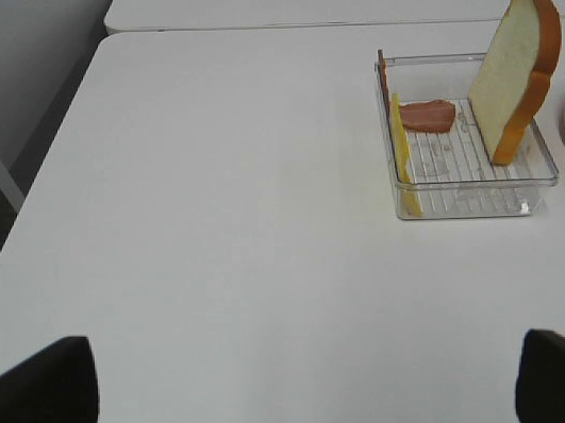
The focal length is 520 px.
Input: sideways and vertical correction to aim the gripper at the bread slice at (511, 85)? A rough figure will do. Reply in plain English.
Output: The sideways and vertical offset from the gripper's axis to the bread slice at (511, 85) is 188 mm right and 27 mm up.
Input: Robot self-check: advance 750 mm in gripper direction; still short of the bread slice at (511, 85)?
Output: No
